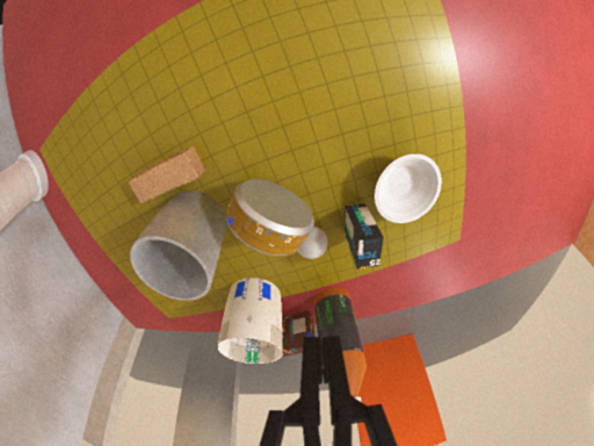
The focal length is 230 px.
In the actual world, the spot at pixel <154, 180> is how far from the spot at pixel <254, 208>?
Around 128 millimeters.

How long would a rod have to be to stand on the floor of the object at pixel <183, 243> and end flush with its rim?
Around 91 millimeters.

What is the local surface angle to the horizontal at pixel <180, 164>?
Around 1 deg.

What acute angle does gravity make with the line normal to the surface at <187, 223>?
Around 89 deg.

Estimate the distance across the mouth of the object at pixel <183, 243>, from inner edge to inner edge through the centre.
Around 82 millimeters.

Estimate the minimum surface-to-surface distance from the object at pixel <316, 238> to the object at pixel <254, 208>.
Around 11 millimeters.

